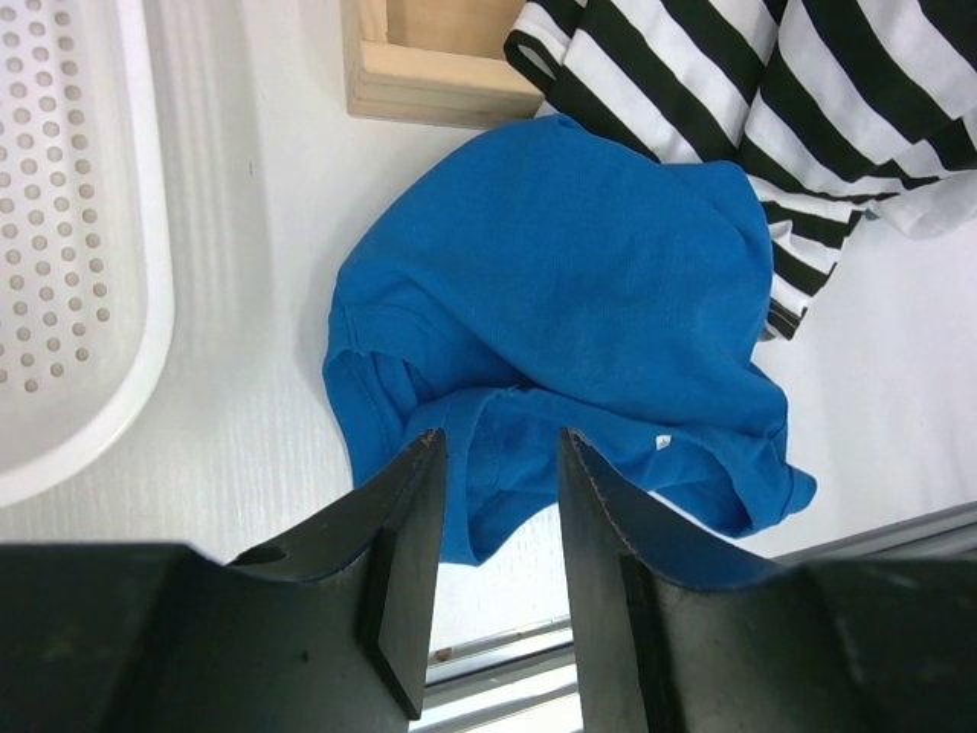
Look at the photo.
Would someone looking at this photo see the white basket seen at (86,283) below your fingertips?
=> No
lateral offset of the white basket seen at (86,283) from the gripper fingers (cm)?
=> Left 19.8 centimeters
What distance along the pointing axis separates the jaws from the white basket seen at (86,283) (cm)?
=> Roughly 12.8 centimeters
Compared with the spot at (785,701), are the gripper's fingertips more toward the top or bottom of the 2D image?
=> Top
